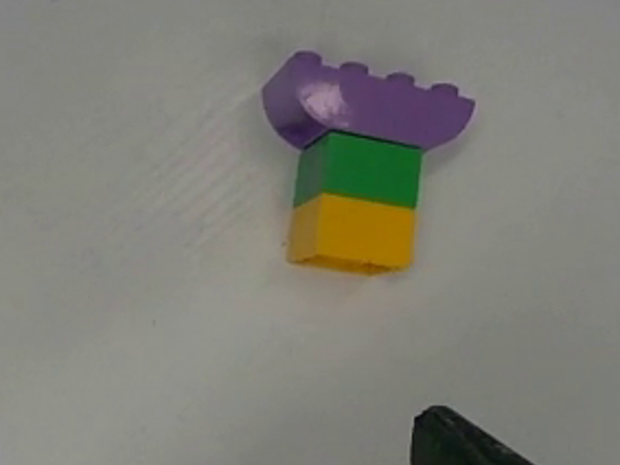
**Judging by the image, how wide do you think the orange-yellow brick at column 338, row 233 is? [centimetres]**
2.2 centimetres

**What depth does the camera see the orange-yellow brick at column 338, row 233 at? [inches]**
10.3 inches

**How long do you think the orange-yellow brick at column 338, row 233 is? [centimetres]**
3.8 centimetres

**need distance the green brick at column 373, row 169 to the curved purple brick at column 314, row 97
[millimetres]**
29 millimetres

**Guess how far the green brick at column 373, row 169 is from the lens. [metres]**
0.264 metres

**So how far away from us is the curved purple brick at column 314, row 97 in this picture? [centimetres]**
26.1 centimetres

